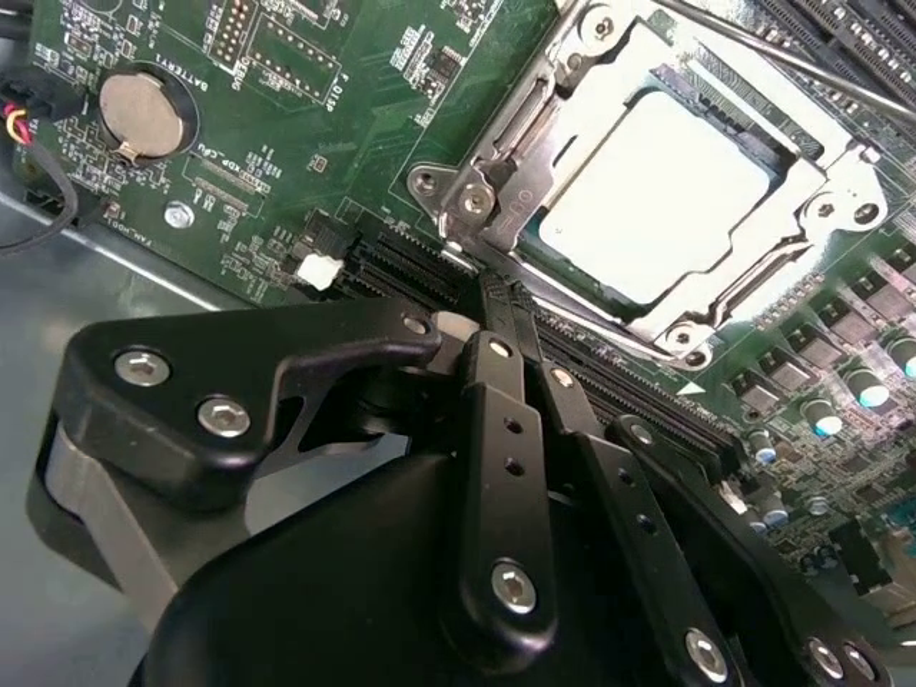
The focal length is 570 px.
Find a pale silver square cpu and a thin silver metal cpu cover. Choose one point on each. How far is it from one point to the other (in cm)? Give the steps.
Pale silver square cpu: at (653, 195), depth ≈ 13.3 cm
Thin silver metal cpu cover: at (829, 185), depth ≈ 13.0 cm
Gap in the image plane ≈ 4.0 cm
Depth gap = 13.3 − 13.0 = 0.3 cm
Total distance = √(gap in the image plane² + depth gap²) = √(4.0² + 0.3²) = 4.0 cm
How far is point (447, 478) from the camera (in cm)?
8.4
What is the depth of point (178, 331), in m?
0.079
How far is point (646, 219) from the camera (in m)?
0.136
